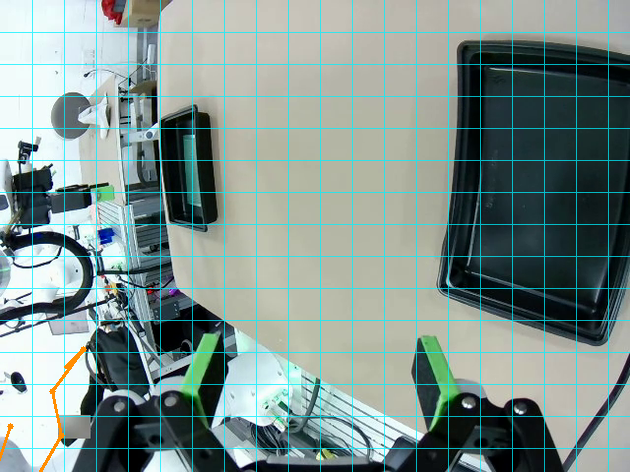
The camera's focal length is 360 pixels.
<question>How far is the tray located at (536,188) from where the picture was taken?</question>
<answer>about 21.5cm</answer>
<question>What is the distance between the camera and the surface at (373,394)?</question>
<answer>about 38.2cm</answer>
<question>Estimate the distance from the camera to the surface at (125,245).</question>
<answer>about 150.4cm</answer>
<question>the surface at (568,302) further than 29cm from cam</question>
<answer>no</answer>
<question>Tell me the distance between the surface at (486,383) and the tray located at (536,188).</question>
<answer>about 17.7cm</answer>
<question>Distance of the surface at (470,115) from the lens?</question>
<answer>about 21.7cm</answer>
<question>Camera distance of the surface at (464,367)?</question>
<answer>about 29.2cm</answer>
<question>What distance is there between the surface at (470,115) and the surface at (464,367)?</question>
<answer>about 21.8cm</answer>
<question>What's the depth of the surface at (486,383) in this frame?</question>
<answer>about 27.7cm</answer>
